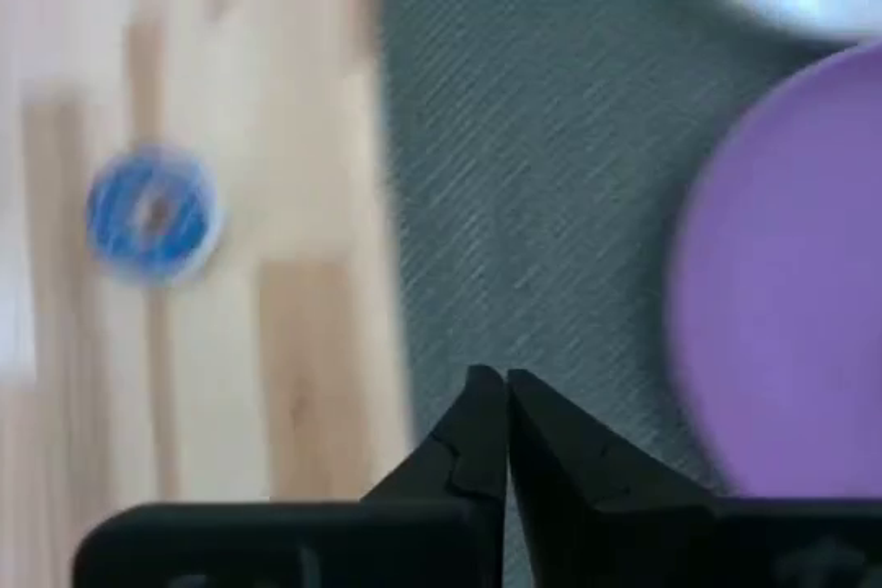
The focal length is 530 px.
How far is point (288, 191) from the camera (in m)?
0.210
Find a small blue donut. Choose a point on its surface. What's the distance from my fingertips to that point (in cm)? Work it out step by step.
Where the fingertips would meet: at (509, 388), depth ≈ 10.9 cm
Small blue donut: at (152, 214), depth ≈ 19.2 cm
Ahead = object depth − fingertip depth = 19.2 − 10.9 = 8.3 cm
Right of the fingertips ≈ -12.2 cm
Down from the fingertips ≈ -4.9 cm
Total distance = √(ahead² + right² + down²) = √(8.3² + (-12.2)² + (-4.9)²) = 15.5 cm
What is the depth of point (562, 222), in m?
0.212
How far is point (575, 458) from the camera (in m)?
0.068
